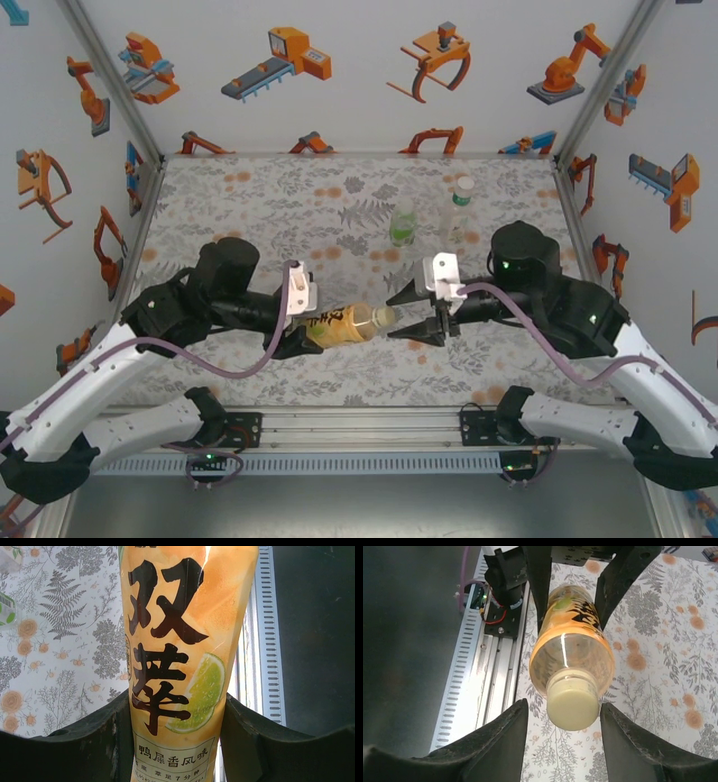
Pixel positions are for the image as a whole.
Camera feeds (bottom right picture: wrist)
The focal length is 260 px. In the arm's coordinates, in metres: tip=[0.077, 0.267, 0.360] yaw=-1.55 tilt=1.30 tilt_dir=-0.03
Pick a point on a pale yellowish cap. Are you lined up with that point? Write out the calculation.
Pale yellowish cap: pixel (572, 705)
Where the gripper would land, going straight down: (564, 707)
Error right in the picture ~ 0.004 m
Error up in the picture ~ 0.000 m
Picture right, in the arm's axes = (cos(yaw), sin(yaw)) = (cos(-1.55), sin(-1.55)) = (0.021, -1.000)
Picture up, in the arm's axes = (-sin(yaw), cos(yaw)) = (1.000, 0.021)
Move = error right * picture right + error up * picture up = 0.004 * (0.021, -1.000) + 0.000 * (1.000, 0.021) = (0.000, -0.004) m
Goal = tip + move = (0.077, 0.267) + (0.000, -0.004) = (0.077, 0.263) m
Distance to move = sqrt(0.000**2 + (-0.004)**2) = 0.004 m
Lined up (within 0.02 m)? 0.004 < 0.02, so yes
